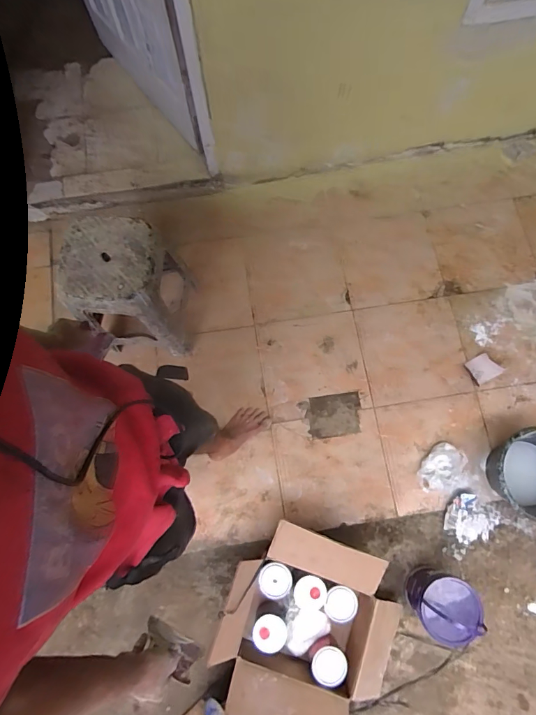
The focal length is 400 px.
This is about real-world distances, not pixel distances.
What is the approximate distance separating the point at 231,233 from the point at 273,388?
0.726 meters

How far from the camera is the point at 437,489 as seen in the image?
4.687 ft

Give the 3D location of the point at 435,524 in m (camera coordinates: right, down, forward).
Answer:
(0.595, 0.590, 1.425)

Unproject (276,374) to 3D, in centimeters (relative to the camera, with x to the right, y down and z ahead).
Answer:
(3.4, 6.7, 158.0)

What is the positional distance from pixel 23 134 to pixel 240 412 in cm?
160.9

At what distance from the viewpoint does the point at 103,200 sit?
69.56 inches

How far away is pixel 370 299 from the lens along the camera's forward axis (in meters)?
1.621

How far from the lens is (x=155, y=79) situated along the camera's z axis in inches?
66.19

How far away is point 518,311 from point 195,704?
1.825 metres

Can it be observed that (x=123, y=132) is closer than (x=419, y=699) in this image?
No

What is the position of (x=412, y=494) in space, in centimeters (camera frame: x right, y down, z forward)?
(51.6, 49.1, 143.9)

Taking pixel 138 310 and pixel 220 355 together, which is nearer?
pixel 138 310

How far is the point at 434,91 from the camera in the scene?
1521mm

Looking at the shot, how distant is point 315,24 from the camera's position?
1.231 m

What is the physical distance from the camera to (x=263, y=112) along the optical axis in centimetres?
148.4

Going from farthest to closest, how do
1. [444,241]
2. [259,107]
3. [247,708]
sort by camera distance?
[444,241], [259,107], [247,708]

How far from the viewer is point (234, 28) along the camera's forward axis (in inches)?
48.51

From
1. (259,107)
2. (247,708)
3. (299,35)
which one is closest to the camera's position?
(247,708)

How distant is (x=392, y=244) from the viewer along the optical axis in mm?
1709

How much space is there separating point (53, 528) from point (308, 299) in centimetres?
142.6

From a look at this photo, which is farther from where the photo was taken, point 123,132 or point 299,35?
point 123,132

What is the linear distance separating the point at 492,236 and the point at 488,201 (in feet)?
0.538

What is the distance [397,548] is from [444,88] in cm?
170.1
